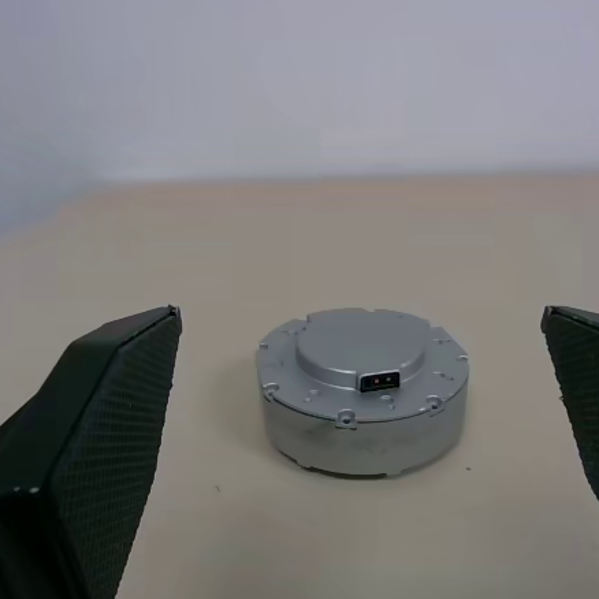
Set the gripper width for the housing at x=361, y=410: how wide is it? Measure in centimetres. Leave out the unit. 8.0
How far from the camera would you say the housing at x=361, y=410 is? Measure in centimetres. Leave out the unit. 19.8
